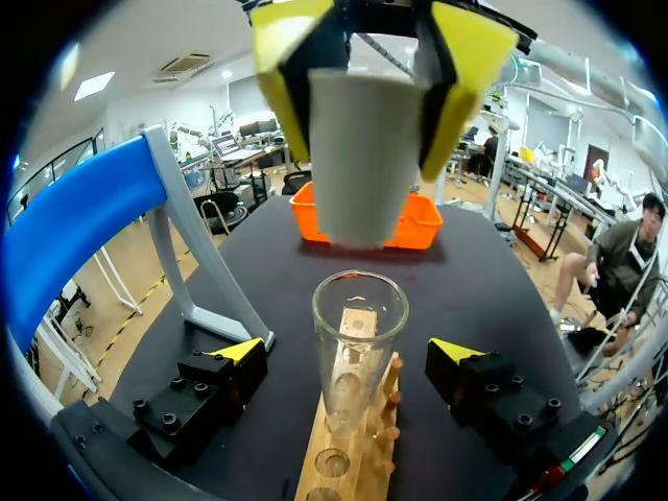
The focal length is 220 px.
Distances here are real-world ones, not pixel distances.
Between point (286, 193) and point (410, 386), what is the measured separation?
1587 mm

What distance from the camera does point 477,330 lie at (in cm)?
26.8

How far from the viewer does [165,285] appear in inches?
56.32

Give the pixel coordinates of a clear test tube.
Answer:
(353,344)

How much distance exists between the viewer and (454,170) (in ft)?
13.450

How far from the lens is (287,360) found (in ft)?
0.797

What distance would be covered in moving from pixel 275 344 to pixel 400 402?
167 mm

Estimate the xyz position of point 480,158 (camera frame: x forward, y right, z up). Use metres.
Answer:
(3.421, 2.668, 2.025)

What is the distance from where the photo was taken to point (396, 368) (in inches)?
6.51

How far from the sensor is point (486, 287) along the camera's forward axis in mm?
336

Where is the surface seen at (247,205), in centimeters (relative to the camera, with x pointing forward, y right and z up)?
(235.5, -113.0, 65.2)

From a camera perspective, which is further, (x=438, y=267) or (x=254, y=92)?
(x=254, y=92)

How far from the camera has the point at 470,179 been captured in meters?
3.876

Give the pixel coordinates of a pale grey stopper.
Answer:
(361, 158)

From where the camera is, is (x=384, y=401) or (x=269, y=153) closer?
(x=384, y=401)

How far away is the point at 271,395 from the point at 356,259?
0.888ft

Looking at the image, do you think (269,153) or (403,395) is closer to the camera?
(403,395)

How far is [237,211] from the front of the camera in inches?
51.29

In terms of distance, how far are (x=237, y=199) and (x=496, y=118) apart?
7.538ft
